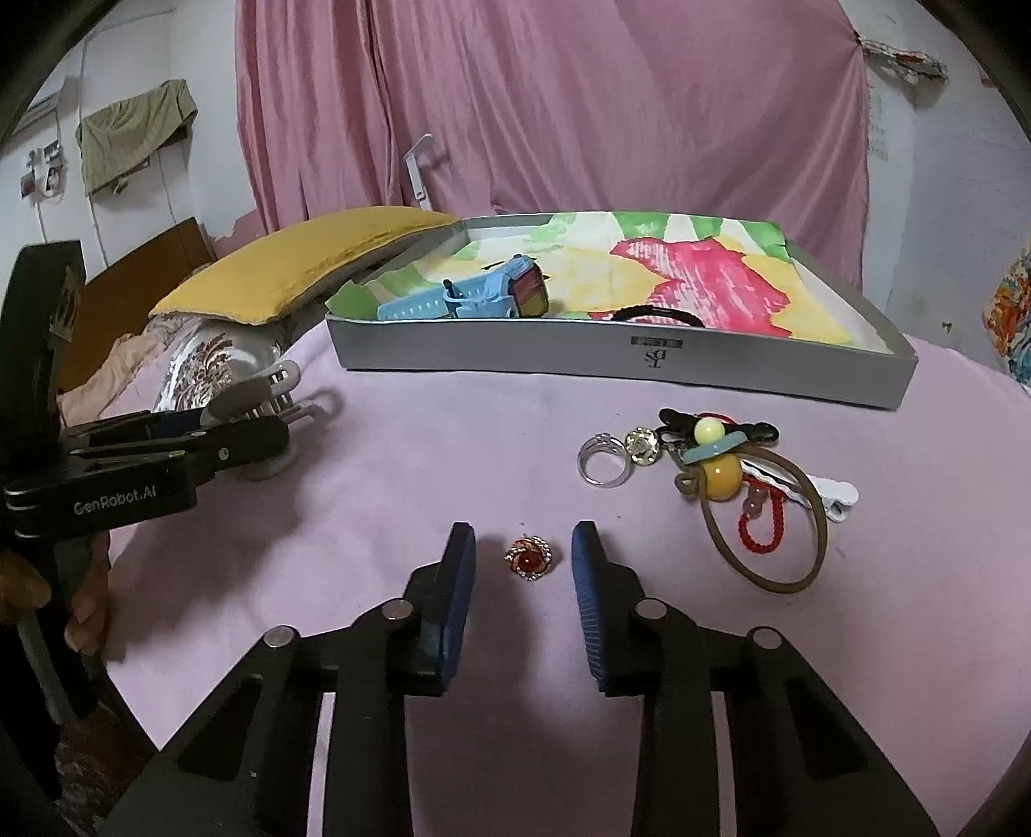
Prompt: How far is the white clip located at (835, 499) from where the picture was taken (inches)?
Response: Maybe 4.5in.

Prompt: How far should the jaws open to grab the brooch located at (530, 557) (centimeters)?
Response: Just about 1.4cm.

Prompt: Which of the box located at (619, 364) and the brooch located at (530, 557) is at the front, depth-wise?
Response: The brooch is closer.

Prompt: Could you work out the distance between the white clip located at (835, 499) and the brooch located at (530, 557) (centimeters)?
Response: Estimated: 11.8cm.

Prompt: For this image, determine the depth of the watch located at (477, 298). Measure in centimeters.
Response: I'd estimate 19.5cm.

